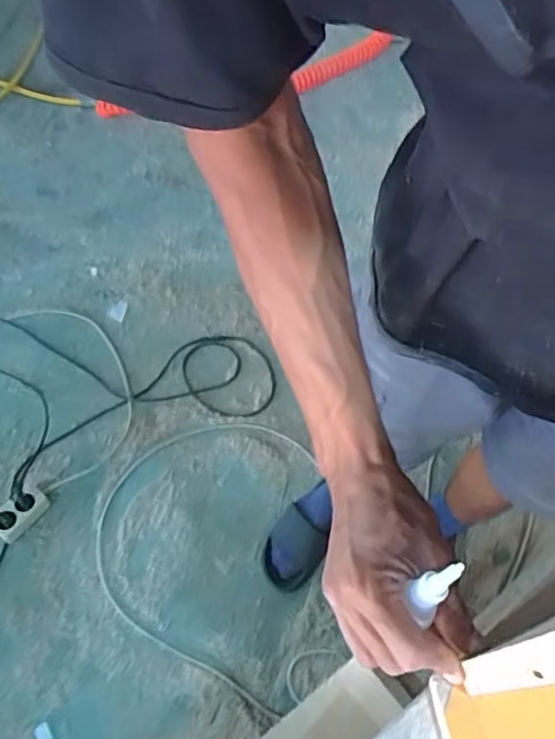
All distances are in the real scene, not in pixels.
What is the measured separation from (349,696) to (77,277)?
43.75 inches

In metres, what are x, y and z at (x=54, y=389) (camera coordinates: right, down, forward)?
(-0.477, 0.042, 1.368)

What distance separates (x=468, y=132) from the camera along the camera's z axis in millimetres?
350

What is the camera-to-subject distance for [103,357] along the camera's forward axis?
4.588 feet

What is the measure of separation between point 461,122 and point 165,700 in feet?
3.487

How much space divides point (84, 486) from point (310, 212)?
1.005 m

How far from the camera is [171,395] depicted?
4.514ft

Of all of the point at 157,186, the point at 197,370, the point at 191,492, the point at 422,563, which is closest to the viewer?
the point at 422,563

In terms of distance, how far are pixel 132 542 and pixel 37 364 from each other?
46.1 cm

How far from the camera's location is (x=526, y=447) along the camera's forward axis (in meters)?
0.665

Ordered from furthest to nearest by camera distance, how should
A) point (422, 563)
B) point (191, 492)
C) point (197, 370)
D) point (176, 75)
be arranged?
point (197, 370) → point (191, 492) → point (422, 563) → point (176, 75)

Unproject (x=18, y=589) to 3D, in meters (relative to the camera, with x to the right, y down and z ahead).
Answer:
(-0.474, 0.402, 1.175)

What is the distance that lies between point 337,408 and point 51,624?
96.2 centimetres

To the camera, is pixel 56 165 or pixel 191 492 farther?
pixel 56 165

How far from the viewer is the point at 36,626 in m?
1.151

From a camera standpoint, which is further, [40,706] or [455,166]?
[40,706]

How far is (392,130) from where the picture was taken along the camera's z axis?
1790 mm

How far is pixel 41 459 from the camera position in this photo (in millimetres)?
1276

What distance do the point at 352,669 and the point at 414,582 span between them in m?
0.404

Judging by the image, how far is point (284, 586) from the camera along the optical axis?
1175mm

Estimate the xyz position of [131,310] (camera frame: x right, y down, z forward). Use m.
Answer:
(-0.338, -0.135, 1.474)

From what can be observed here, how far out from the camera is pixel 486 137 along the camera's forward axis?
341 mm

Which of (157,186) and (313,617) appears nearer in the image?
(313,617)
